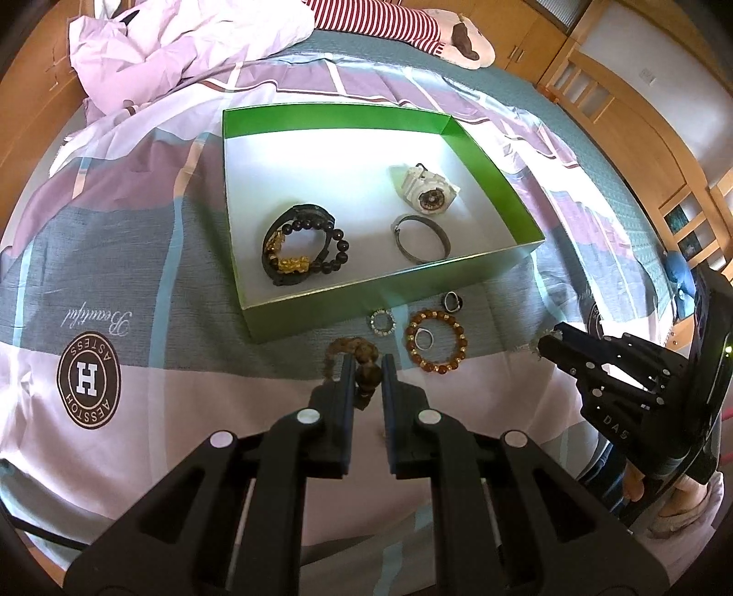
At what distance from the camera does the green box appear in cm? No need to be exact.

18 cm.

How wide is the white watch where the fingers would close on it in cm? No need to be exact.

6 cm.

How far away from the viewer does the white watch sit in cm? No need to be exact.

27 cm.

